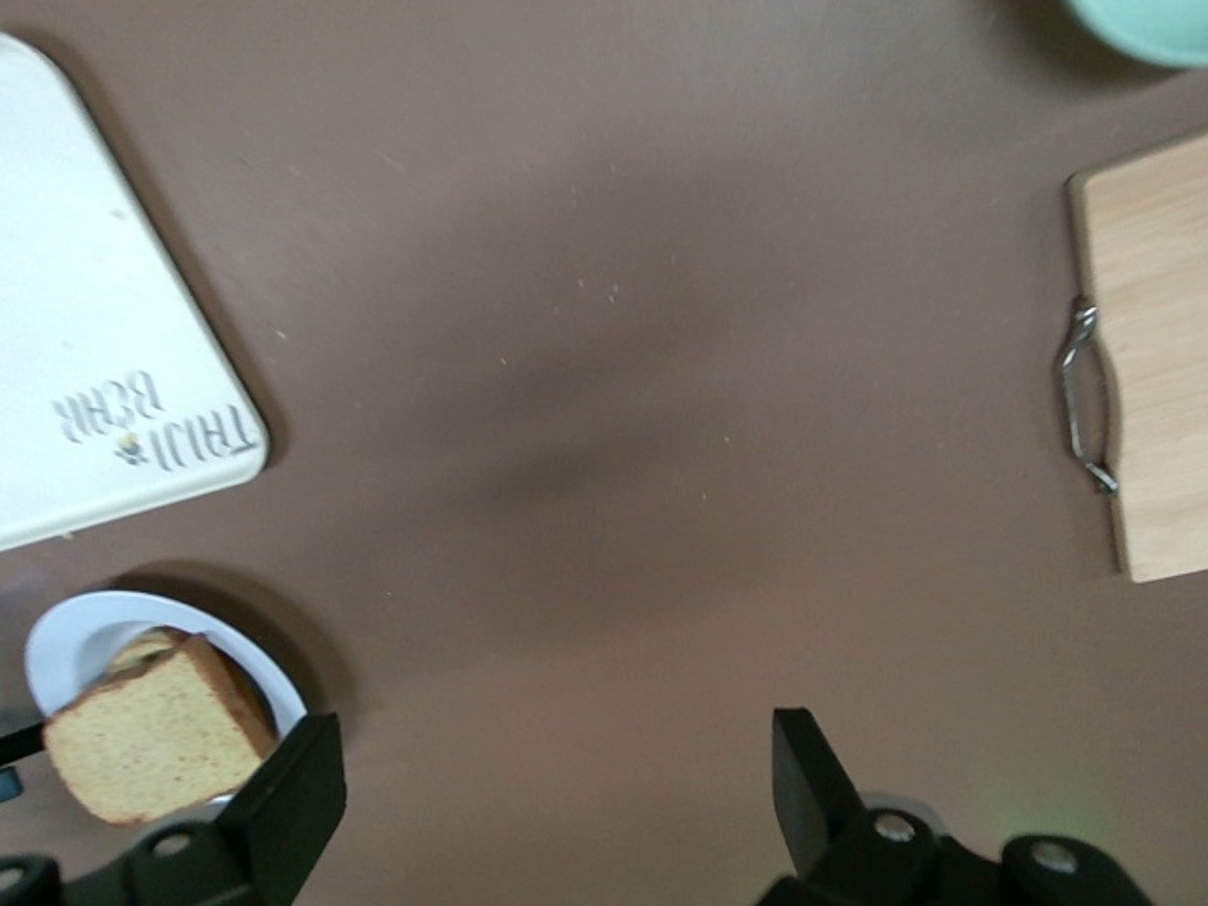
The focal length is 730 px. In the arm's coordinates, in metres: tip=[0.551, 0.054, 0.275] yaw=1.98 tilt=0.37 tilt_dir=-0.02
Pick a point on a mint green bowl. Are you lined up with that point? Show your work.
Mint green bowl: at (1163, 33)
Spot straight below the gripper: (659, 351)
Offset right in the picture ≈ 0.200 m
Offset up in the picture ≈ 0.149 m
Picture right, in the arm's axes = (cos(yaw), sin(yaw)) = (cos(1.98), sin(1.98)) = (-0.398, 0.917)
Picture up, in the arm's axes = (-sin(yaw), cos(yaw)) = (-0.917, -0.398)
Move = offset right * picture right + offset up * picture up = 0.200 * (-0.398, 0.917) + 0.149 * (-0.917, -0.398) = (-0.216, 0.124) m
Goal = tip + move = (0.551, 0.054) + (-0.216, 0.124) = (0.335, 0.178) m
Distance to move = sqrt((-0.216)^2 + 0.124^2) = 0.249 m
Lined up (within 0.02 m)? 0.249 >= 0.02, so no
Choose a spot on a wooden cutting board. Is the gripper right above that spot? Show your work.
Wooden cutting board: at (1142, 206)
Spot straight below the gripper: (659, 351)
Offset right in the picture ≈ 0.223 m
Offset up in the picture ≈ 0.081 m
Picture right, in the arm's axes = (cos(yaw), sin(yaw)) = (cos(1.98), sin(1.98)) = (-0.398, 0.917)
Picture up, in the arm's axes = (-sin(yaw), cos(yaw)) = (-0.917, -0.398)
Move = offset right * picture right + offset up * picture up = 0.223 * (-0.398, 0.917) + 0.081 * (-0.917, -0.398) = (-0.163, 0.172) m
Goal = tip + move = (0.551, 0.054) + (-0.163, 0.172) = (0.388, 0.226) m
Distance to move = sqrt((-0.163)^2 + 0.172^2) = 0.237 m
Lined up (within 0.02 m)? 0.237 >= 0.02, so no
